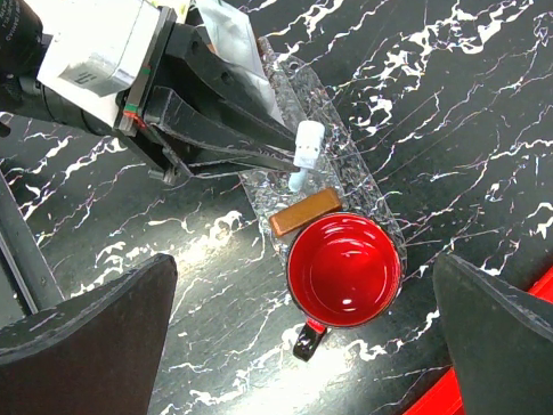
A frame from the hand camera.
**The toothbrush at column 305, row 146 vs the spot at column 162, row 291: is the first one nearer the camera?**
No

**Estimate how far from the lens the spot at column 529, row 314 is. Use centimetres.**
About 9 cm

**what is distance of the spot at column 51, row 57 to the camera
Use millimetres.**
About 207 mm

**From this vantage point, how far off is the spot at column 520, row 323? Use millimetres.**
About 86 mm

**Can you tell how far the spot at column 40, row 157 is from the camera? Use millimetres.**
About 523 mm

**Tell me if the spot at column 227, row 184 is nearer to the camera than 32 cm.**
No

